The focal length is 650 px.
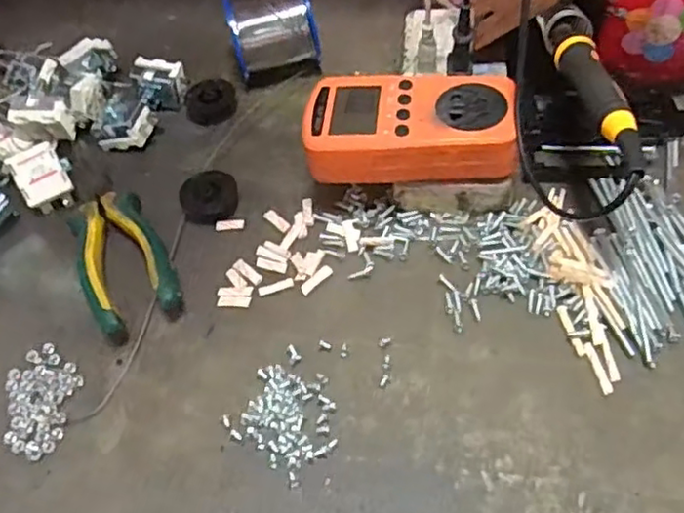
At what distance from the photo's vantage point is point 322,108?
0.397 metres

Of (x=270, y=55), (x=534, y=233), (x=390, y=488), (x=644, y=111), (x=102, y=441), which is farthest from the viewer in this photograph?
(x=270, y=55)

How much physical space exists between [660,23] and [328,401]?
1.091 feet

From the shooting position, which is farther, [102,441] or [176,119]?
[176,119]

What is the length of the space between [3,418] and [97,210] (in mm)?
142

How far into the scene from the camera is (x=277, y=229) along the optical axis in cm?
42.6

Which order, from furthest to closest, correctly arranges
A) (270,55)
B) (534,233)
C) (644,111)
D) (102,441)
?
(270,55), (644,111), (534,233), (102,441)

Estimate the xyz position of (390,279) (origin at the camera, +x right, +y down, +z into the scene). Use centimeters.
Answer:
(3.0, 1.4, 39.4)

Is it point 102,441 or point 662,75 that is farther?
point 662,75

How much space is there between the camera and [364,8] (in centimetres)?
61.6

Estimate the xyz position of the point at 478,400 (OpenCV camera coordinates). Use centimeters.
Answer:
(7.3, 7.7, 34.2)

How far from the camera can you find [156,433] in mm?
355

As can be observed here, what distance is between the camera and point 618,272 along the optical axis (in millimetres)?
370

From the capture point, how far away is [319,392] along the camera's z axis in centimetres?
35.3

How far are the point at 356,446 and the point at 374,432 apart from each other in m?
0.012

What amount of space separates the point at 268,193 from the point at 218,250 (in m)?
0.056

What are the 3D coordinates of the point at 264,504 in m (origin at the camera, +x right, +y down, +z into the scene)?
(-0.038, 0.123, 0.322)

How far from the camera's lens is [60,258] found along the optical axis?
430mm

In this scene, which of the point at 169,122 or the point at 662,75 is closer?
the point at 662,75

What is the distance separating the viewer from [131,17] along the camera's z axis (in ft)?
1.979

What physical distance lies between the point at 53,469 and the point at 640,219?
362 mm

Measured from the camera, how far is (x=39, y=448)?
35.4 centimetres

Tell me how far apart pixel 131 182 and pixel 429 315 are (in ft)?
0.789
